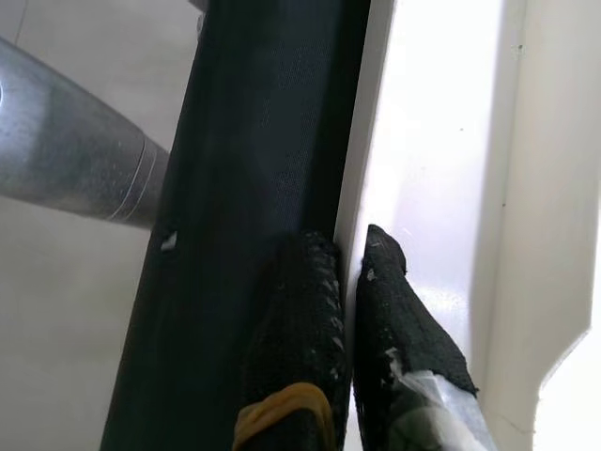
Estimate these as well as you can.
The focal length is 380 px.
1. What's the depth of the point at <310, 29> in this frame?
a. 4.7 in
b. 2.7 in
a. 4.7 in
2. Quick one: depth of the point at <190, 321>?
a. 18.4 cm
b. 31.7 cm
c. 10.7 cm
c. 10.7 cm
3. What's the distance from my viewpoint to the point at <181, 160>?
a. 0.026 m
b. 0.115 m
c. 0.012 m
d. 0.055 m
b. 0.115 m
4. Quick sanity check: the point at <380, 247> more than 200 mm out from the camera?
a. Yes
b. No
b. No
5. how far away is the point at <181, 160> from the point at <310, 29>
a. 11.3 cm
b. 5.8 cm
b. 5.8 cm
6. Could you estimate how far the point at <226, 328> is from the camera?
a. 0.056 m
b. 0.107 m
b. 0.107 m
